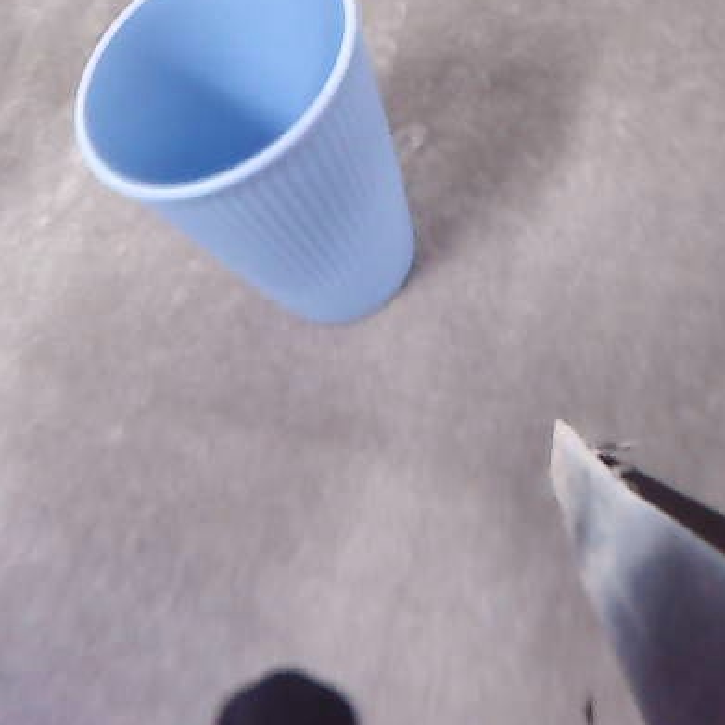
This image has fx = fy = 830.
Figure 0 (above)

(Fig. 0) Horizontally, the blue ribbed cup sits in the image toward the left.
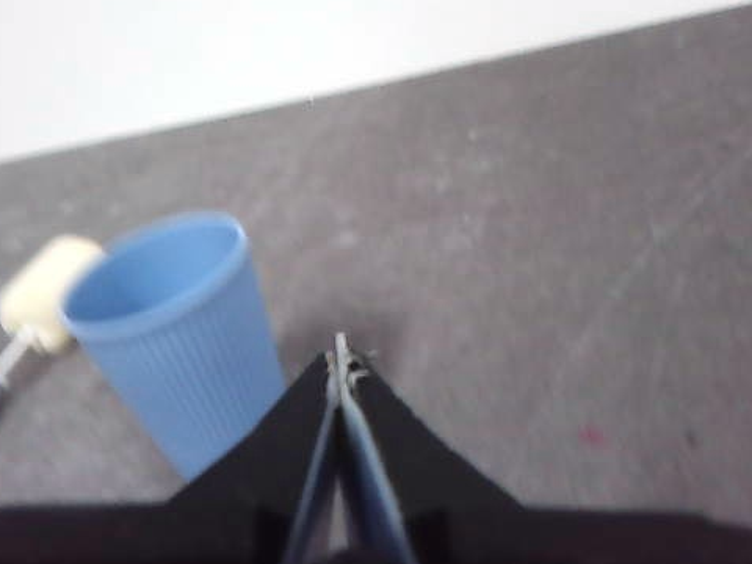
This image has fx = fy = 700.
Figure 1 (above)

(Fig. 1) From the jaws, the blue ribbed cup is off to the left as seen in the photo.
